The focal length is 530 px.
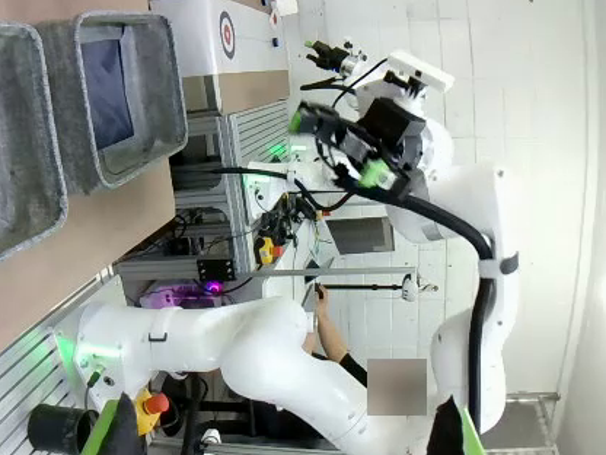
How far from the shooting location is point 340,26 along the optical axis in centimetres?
273.4

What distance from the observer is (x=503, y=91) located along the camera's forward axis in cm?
272.3

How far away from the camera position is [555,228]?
2.879 m

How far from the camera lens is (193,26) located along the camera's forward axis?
1.543 metres

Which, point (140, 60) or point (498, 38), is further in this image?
point (498, 38)

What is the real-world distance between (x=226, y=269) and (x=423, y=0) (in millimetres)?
1845

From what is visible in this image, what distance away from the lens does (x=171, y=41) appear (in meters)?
0.792

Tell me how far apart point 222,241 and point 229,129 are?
0.394m

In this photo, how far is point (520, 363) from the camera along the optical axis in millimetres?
3116

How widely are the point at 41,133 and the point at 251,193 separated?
127.6 cm

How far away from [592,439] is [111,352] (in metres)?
2.845

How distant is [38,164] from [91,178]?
8.3 centimetres

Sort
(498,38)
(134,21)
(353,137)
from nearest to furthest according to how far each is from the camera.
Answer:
(353,137) < (134,21) < (498,38)

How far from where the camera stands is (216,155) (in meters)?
1.726

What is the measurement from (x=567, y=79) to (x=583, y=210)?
2.480ft

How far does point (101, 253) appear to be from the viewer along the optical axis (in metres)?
0.768

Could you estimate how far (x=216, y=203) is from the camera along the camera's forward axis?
1739mm

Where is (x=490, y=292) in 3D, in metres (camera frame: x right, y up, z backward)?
(0.236, -0.077, -0.634)

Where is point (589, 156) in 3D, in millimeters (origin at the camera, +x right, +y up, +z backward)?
(1654, 439, -2744)

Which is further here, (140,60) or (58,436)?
(140,60)

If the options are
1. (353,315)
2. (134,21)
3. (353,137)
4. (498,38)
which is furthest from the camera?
(353,315)

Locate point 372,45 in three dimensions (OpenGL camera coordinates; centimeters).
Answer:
(38.6, 98.2, -274.5)

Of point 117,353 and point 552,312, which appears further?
point 552,312
